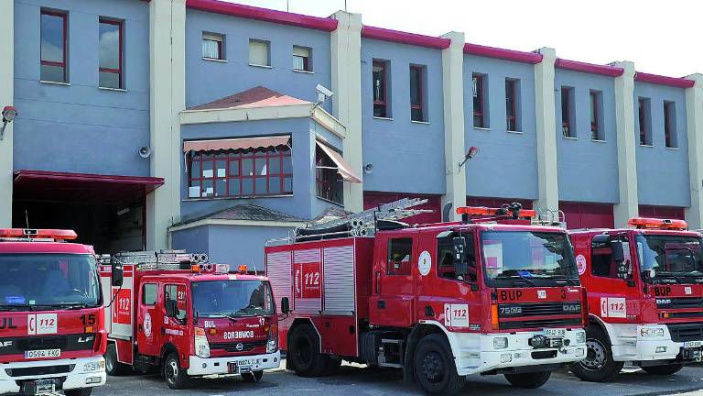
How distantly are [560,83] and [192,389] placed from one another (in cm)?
2393

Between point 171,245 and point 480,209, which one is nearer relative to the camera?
point 480,209

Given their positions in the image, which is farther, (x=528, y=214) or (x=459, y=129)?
(x=459, y=129)

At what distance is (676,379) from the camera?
15.2 metres

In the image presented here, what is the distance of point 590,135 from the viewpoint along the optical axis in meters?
34.8

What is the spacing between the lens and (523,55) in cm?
3247

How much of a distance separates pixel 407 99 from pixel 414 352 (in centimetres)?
1797

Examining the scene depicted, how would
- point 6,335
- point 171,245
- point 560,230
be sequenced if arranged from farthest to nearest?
point 171,245
point 560,230
point 6,335

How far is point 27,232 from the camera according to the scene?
12508mm

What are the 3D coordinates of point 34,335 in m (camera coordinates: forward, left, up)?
(11.27, 4.22, -1.83)

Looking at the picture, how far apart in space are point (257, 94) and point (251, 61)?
1680 mm

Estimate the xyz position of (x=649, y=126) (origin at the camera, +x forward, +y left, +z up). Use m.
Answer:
(36.56, -12.86, 3.10)

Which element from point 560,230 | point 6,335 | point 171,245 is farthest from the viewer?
point 171,245

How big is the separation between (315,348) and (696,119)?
27.5 m

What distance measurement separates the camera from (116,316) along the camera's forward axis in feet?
53.1

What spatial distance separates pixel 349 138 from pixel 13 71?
1065cm

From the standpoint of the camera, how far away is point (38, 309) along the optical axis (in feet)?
37.4

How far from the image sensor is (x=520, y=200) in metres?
33.0

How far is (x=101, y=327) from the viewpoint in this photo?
1181 centimetres

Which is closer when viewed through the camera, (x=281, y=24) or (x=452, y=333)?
(x=452, y=333)

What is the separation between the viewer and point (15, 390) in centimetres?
1095

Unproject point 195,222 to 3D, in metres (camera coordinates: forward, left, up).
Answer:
(23.92, 4.41, -0.68)

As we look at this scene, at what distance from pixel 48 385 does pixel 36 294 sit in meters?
1.25
